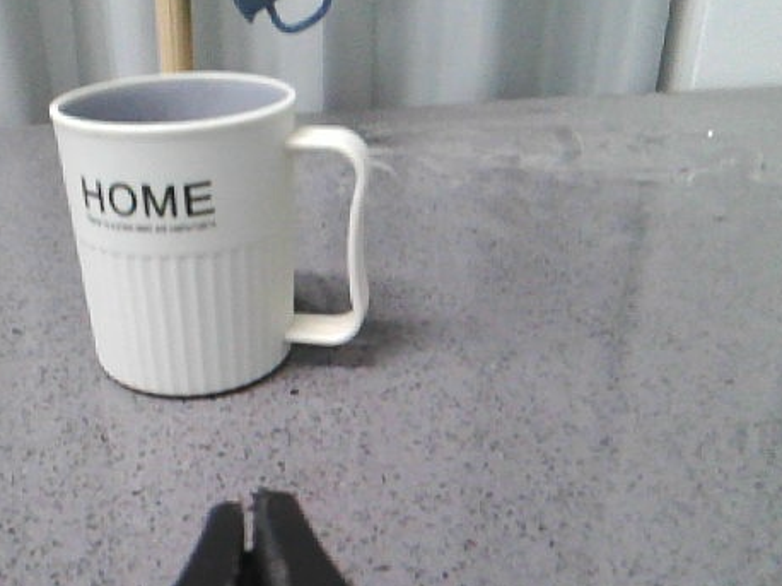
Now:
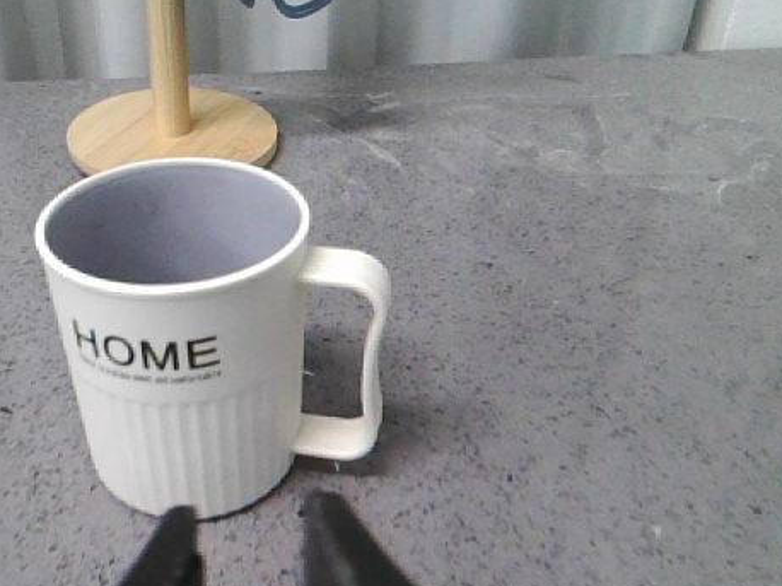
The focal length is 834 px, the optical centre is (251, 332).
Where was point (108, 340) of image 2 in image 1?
[113, 190]
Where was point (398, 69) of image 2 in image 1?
[390, 109]
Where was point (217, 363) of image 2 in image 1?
[212, 211]
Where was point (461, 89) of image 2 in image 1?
[448, 120]
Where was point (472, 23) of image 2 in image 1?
[456, 68]
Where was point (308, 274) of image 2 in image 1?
[294, 140]
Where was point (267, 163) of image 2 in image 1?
hidden
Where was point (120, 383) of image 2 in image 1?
[123, 237]
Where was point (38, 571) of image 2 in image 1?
[43, 434]
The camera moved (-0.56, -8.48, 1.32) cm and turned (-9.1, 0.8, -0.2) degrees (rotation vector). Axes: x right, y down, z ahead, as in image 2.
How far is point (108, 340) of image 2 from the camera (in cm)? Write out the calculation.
In image 1: (113, 190)
Lens distortion: small
With the camera's turn undone = (113, 190) rotated by (9.1, -0.8, 0.2) degrees = (96, 48)
Shift in y = 48 - 340 = -292 px
Pixels from centre = 48 - 332 = -284 px
Depth = (focal length × move down - pixels from centre × move ahead) / shift = (834 × (-8.48) - (-284) × 1.32) / (-292) = (-7072.32 - (-374.88)) / (-292) = -6697.44 / (-292) = 22.9 cm
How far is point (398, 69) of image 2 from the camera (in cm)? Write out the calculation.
In image 1: (390, 109)
Lens distortion: small
With the camera's turn undone = (390, 109) rotated by (9.1, -0.8, 0.2) degrees = (387, -39)
Shift in y = -39 - 69 = -108 px
Pixels from centre = -39 - 332 = -371 px
Depth = (focal length × move down - pixels from centre × move ahead) / shift = (834 × (-8.48) - (-371) × 1.32) / (-108) = (-7072.32 - (-489.72)) / (-108) = -6582.6 / (-108) = 61.0 cm
